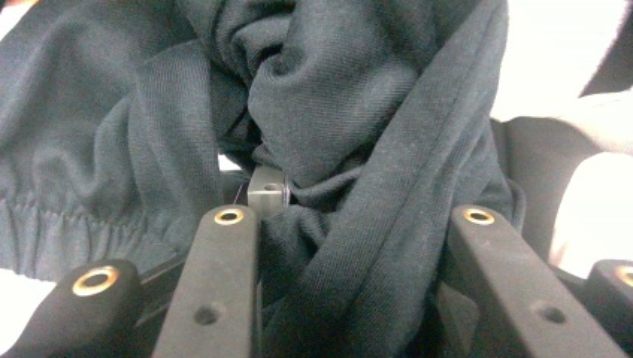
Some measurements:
Question: So how much further back is the spot at pixel [599, 84] than the spot at pixel [433, 179], then in inches? Digits only.
Answer: 10.6

Question: How far does the spot at pixel [326, 35] sit from the spot at pixel [373, 288] in inches? Digits only.
Answer: 2.4

Question: depth of the spot at pixel [460, 127]
Give it in inches. Digits only.
Answer: 2.9

Question: Calculate the distance from the spot at pixel [460, 127] to the spot at pixel [599, 84]. Give it in inches. Digits only.
Answer: 15.5

